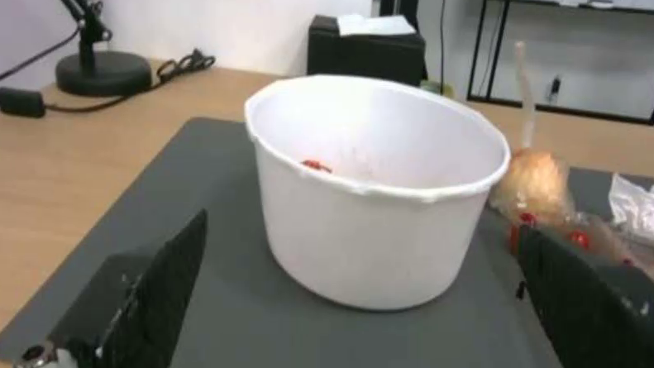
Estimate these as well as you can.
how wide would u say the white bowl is roughly 177 millimeters
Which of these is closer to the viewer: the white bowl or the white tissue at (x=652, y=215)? Should be the white bowl.
